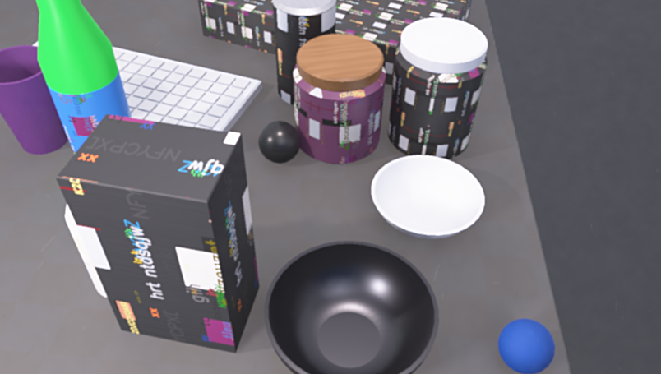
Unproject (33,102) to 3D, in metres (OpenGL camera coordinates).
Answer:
(-0.284, 0.081, -0.558)

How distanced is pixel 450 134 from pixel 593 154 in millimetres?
1255

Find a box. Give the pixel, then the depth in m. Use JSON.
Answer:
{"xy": [167, 228], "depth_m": 0.355}

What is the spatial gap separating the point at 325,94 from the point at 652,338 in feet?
3.479

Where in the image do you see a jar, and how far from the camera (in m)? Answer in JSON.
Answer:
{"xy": [436, 87], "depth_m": 0.537}

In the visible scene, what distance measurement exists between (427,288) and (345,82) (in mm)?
203

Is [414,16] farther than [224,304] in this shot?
Yes

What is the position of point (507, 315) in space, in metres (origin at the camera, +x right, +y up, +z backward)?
(0.144, -0.104, -0.476)

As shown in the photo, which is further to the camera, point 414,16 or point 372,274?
point 414,16

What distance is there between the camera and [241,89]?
2.183 ft

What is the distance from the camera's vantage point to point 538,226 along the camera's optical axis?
146.4 centimetres

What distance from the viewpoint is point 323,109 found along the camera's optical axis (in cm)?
55.0

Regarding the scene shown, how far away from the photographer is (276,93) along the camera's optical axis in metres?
0.690

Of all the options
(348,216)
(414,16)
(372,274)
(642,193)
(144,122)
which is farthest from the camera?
(642,193)

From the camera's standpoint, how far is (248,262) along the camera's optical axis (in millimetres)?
442

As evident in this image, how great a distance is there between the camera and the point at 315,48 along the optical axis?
565mm

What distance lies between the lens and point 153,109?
0.640 meters

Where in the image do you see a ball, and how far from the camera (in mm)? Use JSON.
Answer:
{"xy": [279, 141], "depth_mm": 572}

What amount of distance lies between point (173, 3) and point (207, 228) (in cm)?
59.4

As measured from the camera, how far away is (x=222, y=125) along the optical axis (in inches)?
24.52
